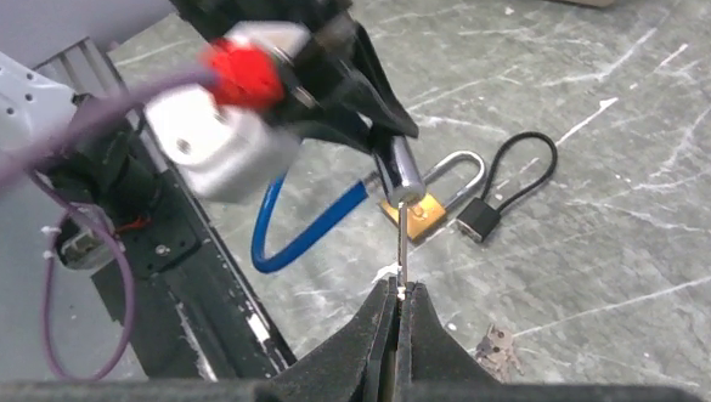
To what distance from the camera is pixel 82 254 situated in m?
0.610

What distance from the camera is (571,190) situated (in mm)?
513

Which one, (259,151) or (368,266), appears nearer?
(259,151)

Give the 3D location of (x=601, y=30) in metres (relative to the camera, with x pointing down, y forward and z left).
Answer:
(-0.200, 0.595, -0.288)

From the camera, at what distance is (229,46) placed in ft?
0.615

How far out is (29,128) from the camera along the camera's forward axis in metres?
0.454

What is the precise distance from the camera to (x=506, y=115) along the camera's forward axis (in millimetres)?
572

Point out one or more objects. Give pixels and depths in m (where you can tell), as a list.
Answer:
- chrome cylinder (407, 179): 0.314 m
- small black padlock (480, 219): 0.502 m
- brass padlock (425, 218): 0.523 m
- key (401, 258)

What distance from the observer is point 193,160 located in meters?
0.204

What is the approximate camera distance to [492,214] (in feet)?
1.652

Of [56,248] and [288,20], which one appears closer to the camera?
[288,20]

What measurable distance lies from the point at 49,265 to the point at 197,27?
455 millimetres

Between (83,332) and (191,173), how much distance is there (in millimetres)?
444

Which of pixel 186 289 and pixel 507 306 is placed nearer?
pixel 507 306

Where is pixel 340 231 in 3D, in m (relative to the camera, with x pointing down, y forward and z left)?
(0.032, 0.555, 0.014)

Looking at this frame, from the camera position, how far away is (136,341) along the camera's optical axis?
0.546 metres

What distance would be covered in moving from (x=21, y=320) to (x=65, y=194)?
16.0 centimetres

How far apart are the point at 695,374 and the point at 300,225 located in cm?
40.0
